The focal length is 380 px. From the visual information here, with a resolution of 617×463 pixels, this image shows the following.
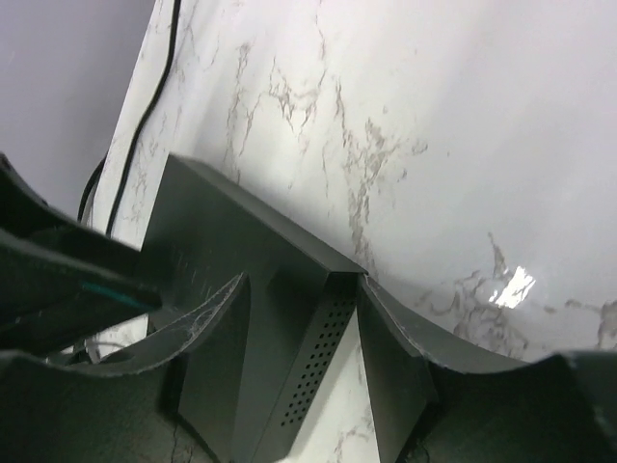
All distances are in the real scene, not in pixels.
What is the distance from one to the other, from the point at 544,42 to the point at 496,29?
0.69 inches

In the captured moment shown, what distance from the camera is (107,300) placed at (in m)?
0.197

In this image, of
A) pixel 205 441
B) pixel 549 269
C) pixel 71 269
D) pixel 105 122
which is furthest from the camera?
pixel 105 122

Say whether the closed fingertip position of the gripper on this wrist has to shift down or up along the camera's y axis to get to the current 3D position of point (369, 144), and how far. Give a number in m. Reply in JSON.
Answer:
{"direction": "up", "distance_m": 0.058}

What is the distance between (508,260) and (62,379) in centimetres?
11.9

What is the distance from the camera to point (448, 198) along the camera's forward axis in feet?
0.439

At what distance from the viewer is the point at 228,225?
0.185m

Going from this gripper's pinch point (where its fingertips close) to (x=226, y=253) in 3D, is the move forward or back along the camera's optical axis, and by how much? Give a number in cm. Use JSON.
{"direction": "forward", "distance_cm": 3.5}

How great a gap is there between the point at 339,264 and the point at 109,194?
333mm

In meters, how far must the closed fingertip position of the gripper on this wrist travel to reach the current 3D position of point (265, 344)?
0.032

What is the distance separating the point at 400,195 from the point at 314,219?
4.6 cm

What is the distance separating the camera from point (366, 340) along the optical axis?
0.410 ft

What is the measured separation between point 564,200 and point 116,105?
465 millimetres

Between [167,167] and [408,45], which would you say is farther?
[167,167]

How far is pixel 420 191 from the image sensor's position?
142mm

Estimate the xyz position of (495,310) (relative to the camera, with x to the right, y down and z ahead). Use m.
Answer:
(0.060, 0.025, 0.119)

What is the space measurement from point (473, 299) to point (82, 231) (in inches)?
9.32

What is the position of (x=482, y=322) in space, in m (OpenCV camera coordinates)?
(0.057, 0.029, 0.121)

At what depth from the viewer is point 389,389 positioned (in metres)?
0.092

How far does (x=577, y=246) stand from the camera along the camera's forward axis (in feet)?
0.347

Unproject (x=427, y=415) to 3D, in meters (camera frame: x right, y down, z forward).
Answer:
(0.021, 0.031, 0.064)

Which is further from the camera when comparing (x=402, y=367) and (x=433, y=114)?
(x=433, y=114)

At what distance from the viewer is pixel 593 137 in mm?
106

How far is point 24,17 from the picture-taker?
35.4 cm

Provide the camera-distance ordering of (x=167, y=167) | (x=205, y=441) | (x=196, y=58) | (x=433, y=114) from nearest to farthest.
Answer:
(x=205, y=441)
(x=433, y=114)
(x=167, y=167)
(x=196, y=58)

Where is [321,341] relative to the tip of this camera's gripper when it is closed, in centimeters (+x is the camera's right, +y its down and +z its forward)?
(0.8, 2.3, 0.2)
